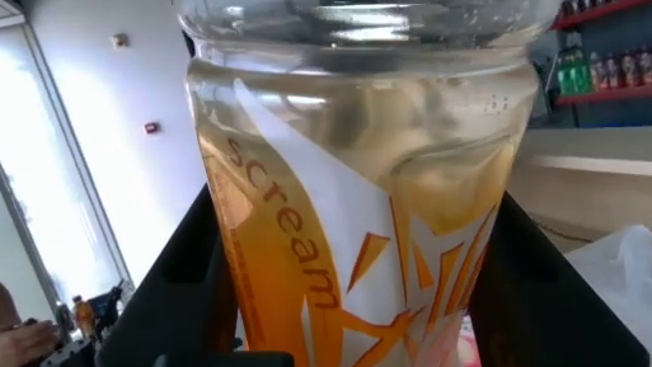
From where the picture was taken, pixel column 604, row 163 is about 49.3 cm away.
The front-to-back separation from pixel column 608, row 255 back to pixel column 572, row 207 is 25.8 cm.
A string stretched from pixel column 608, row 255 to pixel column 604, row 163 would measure 11.7 cm.
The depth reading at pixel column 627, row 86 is 182.4 cm.
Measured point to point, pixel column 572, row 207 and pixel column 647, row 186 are 15.1 cm apart.
